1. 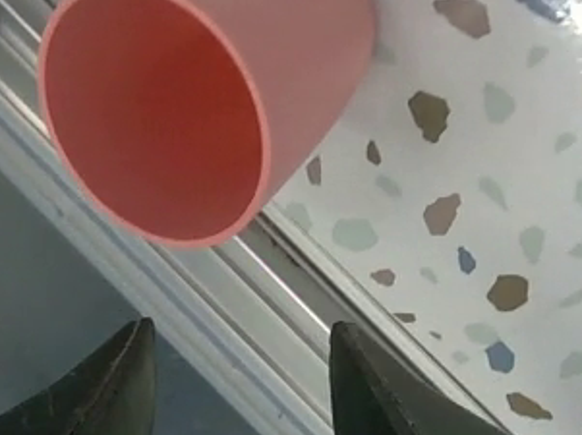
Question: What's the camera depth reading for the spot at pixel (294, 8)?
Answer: 8.6 in

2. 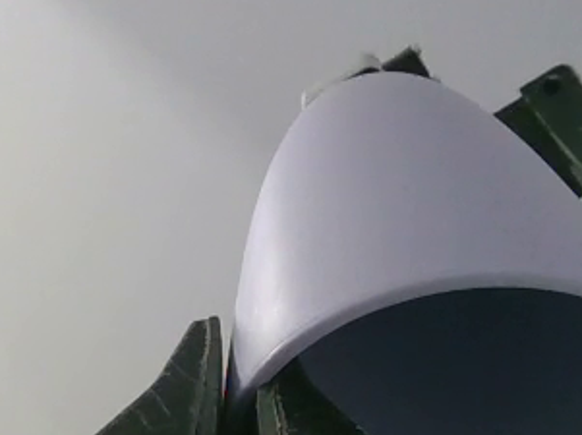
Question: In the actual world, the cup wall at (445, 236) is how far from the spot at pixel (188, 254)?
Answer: 26.6 in

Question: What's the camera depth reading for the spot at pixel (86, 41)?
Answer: 29.0 in

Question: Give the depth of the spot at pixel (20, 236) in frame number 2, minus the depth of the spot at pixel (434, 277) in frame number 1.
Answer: 19.4 in

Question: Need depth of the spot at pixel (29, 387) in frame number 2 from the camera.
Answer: 33.8 in

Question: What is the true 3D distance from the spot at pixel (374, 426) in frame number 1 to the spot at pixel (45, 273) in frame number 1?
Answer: 14.6 in

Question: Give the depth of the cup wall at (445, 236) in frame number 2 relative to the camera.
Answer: 4.5 in

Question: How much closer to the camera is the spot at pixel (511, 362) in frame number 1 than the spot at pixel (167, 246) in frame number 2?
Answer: 18.2 in

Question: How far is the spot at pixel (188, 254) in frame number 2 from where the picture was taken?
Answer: 30.6 in

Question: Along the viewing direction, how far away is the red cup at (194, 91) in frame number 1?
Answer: 10.3 in

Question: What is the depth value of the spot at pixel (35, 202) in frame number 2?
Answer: 31.2 in

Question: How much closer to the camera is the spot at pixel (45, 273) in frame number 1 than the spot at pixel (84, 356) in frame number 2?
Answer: 15.7 in

